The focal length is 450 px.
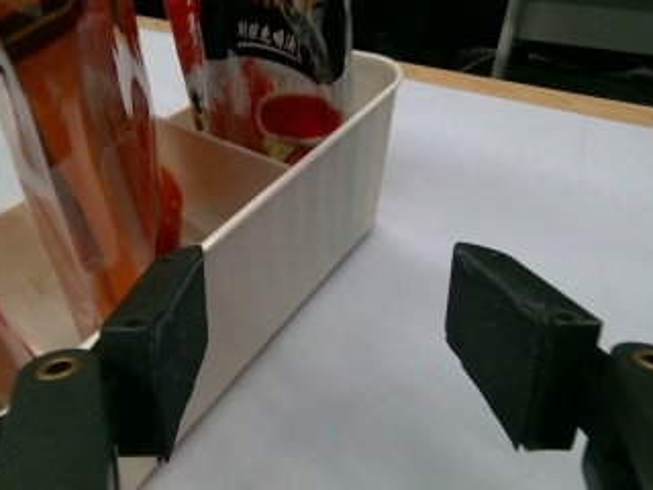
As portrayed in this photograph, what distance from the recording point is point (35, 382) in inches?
2.29

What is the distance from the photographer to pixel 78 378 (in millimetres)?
59

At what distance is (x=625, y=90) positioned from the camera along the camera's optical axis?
175.0cm

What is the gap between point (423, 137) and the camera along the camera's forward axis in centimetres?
33.9

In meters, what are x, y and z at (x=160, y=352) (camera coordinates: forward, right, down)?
(0.067, -0.026, 0.017)

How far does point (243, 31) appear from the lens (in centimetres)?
19.7

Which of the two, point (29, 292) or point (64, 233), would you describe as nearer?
point (64, 233)

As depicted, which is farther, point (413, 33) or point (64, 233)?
point (413, 33)

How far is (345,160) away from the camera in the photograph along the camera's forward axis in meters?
0.19

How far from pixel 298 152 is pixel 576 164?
0.697 ft

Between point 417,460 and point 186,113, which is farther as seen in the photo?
point 186,113

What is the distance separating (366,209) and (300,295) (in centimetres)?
6.0

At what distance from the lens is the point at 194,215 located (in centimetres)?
27.2

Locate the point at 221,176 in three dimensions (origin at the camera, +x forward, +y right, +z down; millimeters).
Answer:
(238, -57, -37)

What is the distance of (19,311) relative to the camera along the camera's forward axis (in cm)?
21.9

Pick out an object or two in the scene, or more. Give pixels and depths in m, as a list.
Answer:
- dark-topped pouch (278, 70): 0.190 m
- white bin (298, 235): 0.179 m

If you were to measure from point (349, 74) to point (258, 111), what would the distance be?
5.1 cm

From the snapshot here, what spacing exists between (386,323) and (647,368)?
6.20 inches
